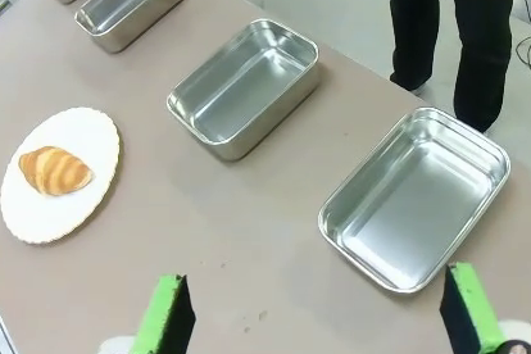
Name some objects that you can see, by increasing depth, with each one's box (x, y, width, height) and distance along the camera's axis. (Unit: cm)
- rectangular metal tray: [318, 108, 192, 186], 48.9 cm
- croissant: [19, 146, 75, 50], 58.0 cm
- white plate: [0, 108, 121, 136], 58.9 cm
- rectangular metal tray: [167, 19, 152, 141], 62.4 cm

